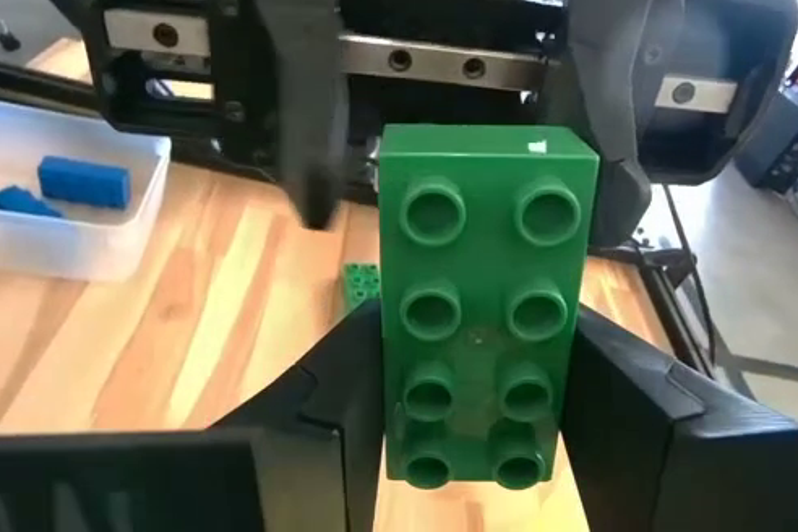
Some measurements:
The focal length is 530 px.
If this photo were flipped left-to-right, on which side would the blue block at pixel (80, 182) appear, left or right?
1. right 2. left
1
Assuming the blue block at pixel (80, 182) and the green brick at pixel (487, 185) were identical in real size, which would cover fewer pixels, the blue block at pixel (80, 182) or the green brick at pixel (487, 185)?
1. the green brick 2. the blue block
2
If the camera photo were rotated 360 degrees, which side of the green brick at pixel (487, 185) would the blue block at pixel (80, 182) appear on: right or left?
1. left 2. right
1
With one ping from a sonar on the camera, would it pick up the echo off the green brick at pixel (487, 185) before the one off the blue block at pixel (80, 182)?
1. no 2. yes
2
